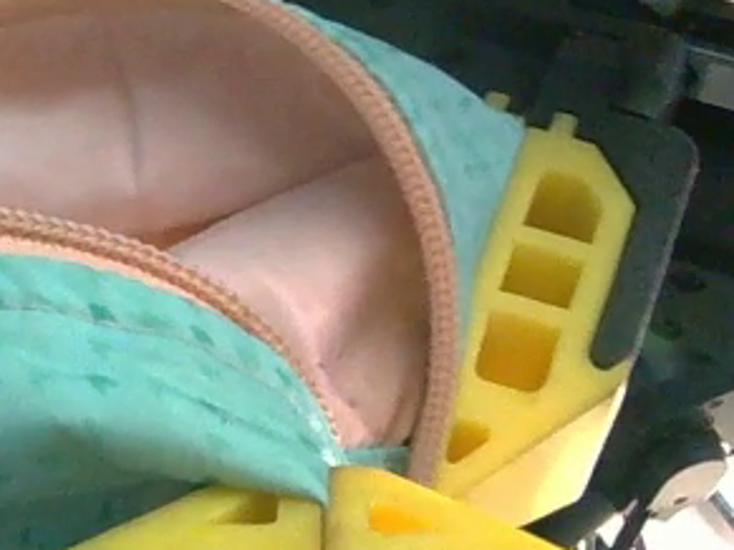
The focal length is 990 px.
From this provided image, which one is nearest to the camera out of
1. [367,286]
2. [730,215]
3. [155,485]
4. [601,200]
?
[155,485]

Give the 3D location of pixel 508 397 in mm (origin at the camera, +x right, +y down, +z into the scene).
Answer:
(19, 16, 138)

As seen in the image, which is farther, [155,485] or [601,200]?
[601,200]

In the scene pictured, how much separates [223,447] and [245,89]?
59 mm

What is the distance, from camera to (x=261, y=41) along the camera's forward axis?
0.13m

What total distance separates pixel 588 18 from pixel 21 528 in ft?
0.39

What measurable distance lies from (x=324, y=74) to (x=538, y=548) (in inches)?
2.76

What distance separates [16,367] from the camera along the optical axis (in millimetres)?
82

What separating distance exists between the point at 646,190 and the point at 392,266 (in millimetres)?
44

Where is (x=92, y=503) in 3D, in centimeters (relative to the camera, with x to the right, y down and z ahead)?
(-2.5, 2.1, 9.1)

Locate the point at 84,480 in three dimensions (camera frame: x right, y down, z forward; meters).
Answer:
(-0.024, 0.017, 0.083)

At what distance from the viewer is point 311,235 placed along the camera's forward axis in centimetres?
12.4

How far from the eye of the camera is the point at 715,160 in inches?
7.06

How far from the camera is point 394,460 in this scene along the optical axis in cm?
12.8

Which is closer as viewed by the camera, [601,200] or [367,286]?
[367,286]

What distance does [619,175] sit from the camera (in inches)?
5.85

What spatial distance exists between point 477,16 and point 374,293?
0.06 metres

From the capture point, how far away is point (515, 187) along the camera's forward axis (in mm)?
148

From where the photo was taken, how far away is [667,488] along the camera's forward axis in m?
0.41

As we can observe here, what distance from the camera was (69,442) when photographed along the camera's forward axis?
8.1cm

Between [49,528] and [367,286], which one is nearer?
[49,528]

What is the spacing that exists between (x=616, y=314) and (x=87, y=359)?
0.08 m

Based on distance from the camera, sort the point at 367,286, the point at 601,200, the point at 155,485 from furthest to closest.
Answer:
the point at 601,200 → the point at 367,286 → the point at 155,485
